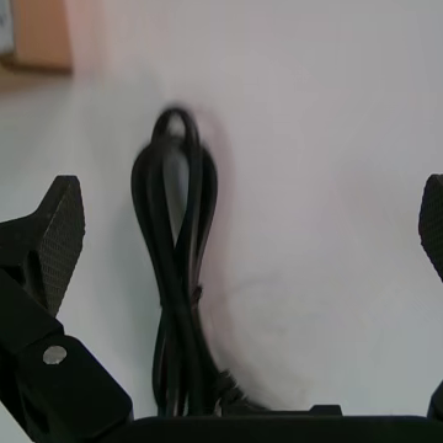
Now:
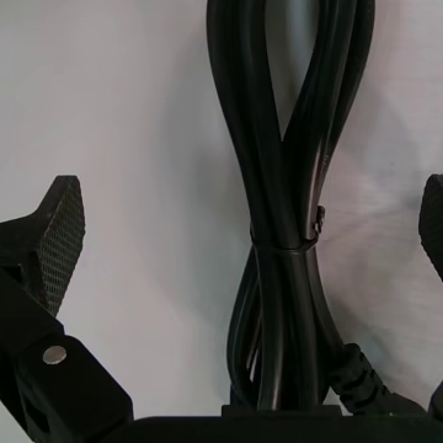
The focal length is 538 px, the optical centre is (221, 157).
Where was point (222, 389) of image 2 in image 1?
hidden
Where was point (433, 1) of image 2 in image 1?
[261, 177]
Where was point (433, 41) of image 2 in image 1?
[264, 196]
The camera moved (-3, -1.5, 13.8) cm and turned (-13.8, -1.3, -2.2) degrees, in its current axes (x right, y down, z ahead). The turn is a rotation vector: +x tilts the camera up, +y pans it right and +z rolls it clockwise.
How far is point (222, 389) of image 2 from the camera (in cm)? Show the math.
Match in image 1: hidden, so can't triangulate
Estimated depth ≈ 23.4 cm
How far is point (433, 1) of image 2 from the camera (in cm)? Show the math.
Match in image 1: (261, 177)
Lens distortion: small
Corrected for the turn = (261, 177) rotated by (13.8, 1.3, 2.2) degrees = (276, 48)
Parallax in x = 276 - 433 = -157 px
Pixels from centre = 276 - 221 = 55 px
Depth = (focal length × move right - pixels from centre × move ahead) / parallax = (538 × (-3) - 55 × 13.8) / (-157) = (-1614 - 759) / (-157) = -2373 / (-157) = 15.1 cm
